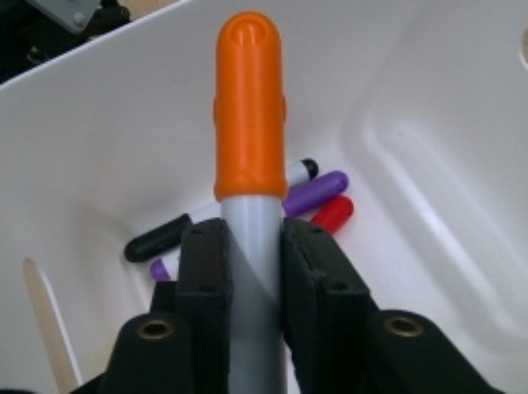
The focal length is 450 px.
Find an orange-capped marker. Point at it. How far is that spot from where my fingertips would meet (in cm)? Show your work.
Where the fingertips would meet: at (250, 250), depth ≈ 11.2 cm
Orange-capped marker: at (249, 99), depth ≈ 10.3 cm
Forward = object depth - fingertip depth = 10.3 - 11.2 = -0.9 cm
Right of the fingertips ≈ -0.1 cm
Down from the fingertips ≈ -3.5 cm
Straight-line distance = √(forward² + right² + down²) = √((-0.9)² + (-0.1)² + (-3.5)²) = 3.6 cm
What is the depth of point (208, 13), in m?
0.18
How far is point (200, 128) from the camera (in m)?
0.23
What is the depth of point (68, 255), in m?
0.22
